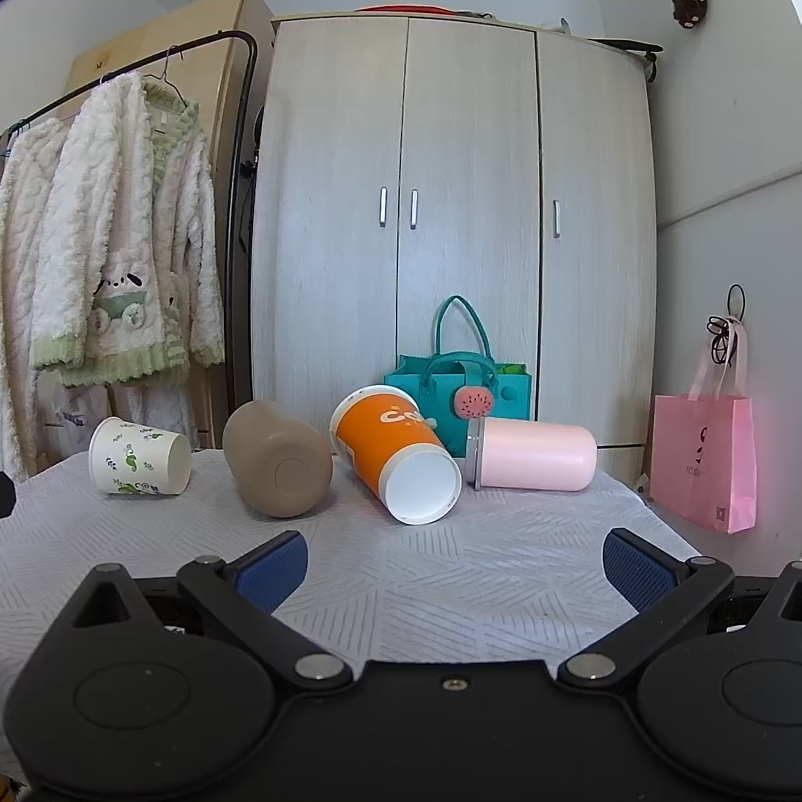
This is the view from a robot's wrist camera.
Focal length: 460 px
Prompt: To set a sponge in the opposite half of the image from the brown cup at (278, 461), should the robot put it in the right or left half?
Response: right

Prompt: If this photo were placed immediately to the right of another photo, would the pink bag at (702, 461) be closer to the join than to this photo's outer edge?
Response: no

